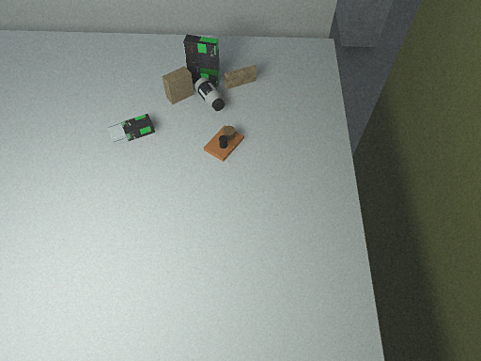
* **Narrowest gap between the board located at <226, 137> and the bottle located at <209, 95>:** 0.05 meters
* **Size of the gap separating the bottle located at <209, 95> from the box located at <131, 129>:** 0.14 meters
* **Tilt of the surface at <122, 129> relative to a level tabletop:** 1°
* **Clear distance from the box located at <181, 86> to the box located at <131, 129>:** 0.07 meters
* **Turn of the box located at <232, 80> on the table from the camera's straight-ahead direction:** 67°
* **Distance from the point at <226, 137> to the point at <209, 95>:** 0.14 meters
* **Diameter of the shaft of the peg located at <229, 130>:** 0.03 meters
